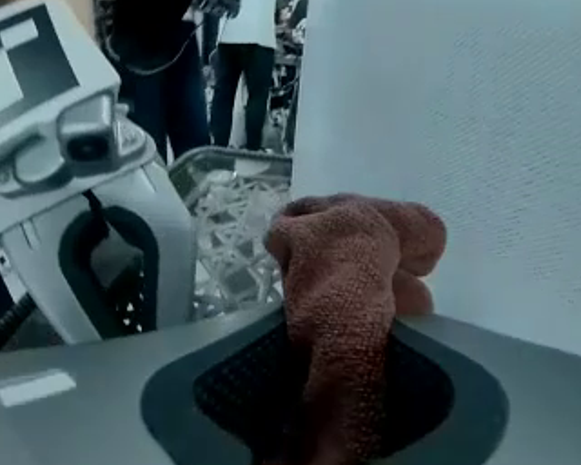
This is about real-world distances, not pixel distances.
the point at (438, 329) to the point at (541, 44) straight line - 10.8 centimetres.
the point at (436, 80) z-depth - 10.6 centimetres.
the point at (329, 80) camera range - 18.2 centimetres.
camera depth of the point at (438, 329) - 7.6 centimetres.
camera range to the point at (541, 44) - 5.7 centimetres.
